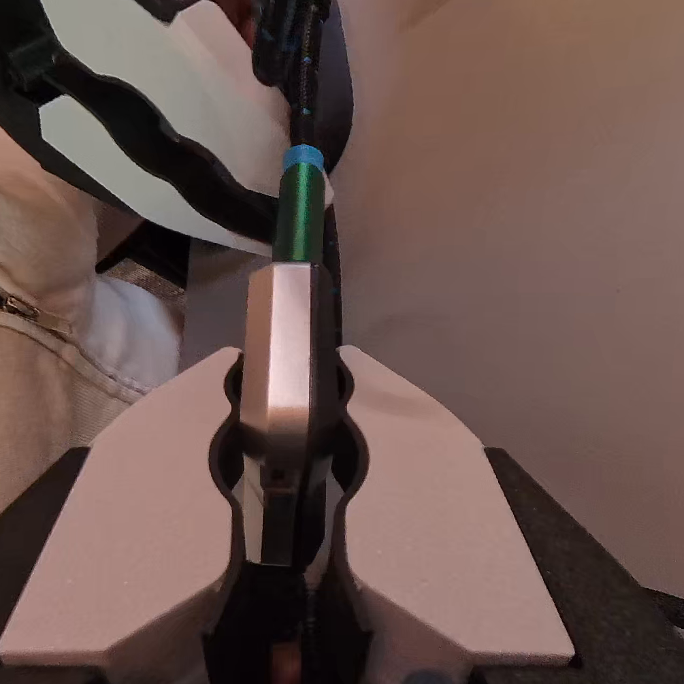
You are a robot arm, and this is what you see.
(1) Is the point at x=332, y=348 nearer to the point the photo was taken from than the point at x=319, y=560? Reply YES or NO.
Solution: YES
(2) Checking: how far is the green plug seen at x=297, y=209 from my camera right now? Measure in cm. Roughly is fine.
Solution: 12 cm
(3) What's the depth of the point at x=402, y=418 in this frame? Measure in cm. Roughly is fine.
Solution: 10 cm
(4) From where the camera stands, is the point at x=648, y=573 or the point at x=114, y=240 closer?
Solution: The point at x=648, y=573
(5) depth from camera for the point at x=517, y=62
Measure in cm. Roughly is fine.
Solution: 26 cm
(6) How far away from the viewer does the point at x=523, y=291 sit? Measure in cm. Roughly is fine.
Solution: 22 cm
